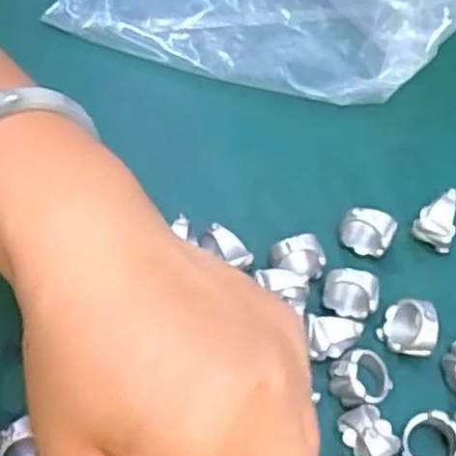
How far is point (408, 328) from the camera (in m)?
0.279
